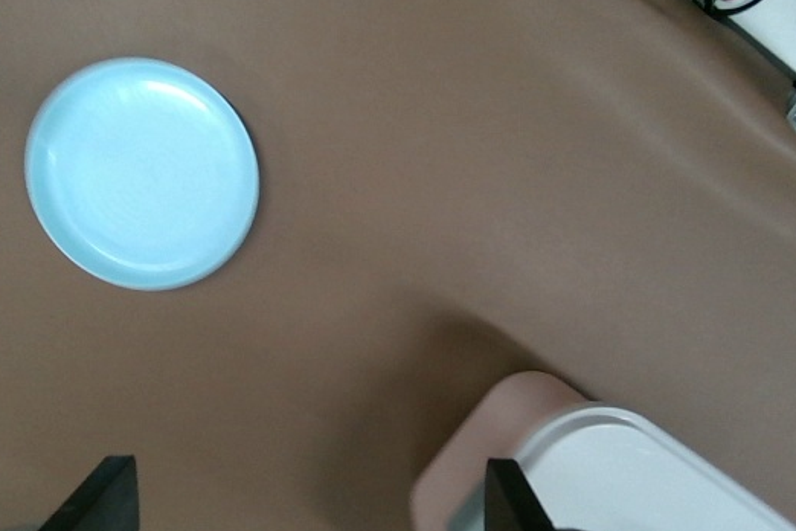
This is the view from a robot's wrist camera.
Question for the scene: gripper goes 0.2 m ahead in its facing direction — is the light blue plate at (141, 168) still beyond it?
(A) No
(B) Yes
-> B
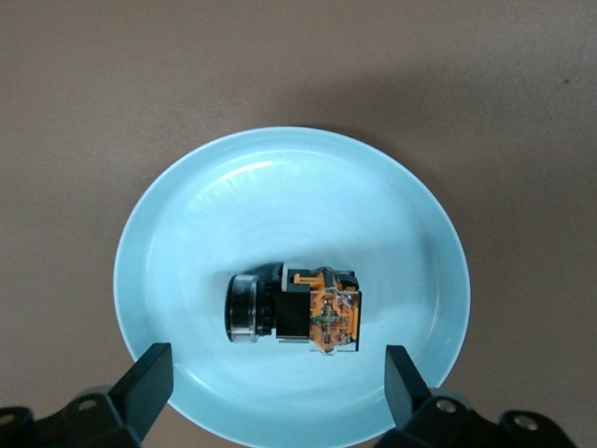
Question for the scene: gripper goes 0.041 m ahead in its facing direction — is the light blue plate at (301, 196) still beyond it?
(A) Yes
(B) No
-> B
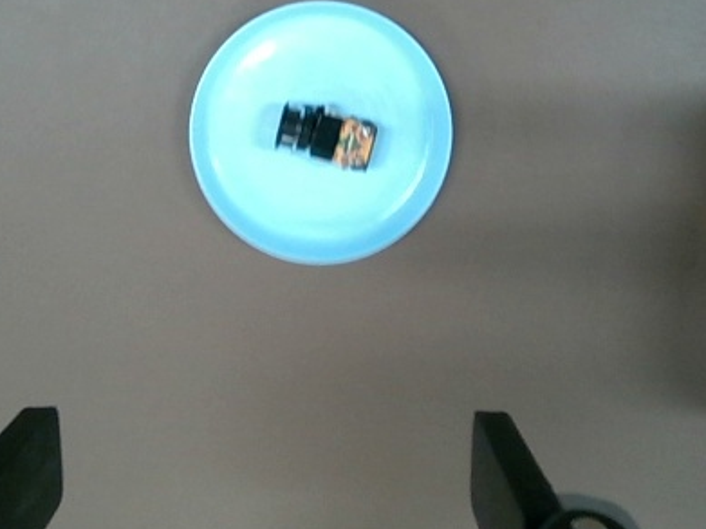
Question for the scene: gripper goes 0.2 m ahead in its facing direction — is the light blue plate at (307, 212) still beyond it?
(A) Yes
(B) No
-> A
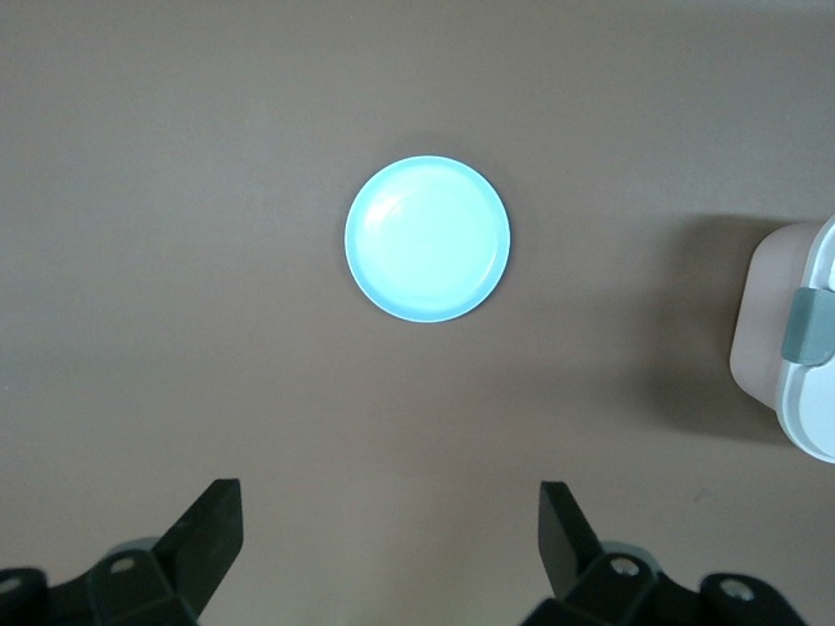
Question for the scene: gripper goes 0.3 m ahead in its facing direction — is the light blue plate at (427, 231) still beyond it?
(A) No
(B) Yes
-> B
